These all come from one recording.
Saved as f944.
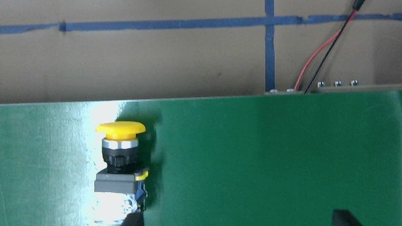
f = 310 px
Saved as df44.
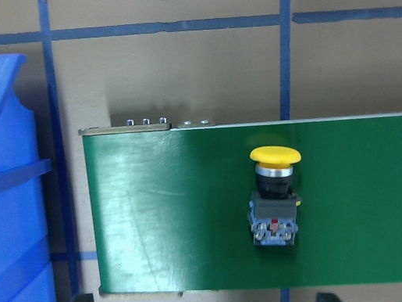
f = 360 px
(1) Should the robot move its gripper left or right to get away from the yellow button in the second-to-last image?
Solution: right
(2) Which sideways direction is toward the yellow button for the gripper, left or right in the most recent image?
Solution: right
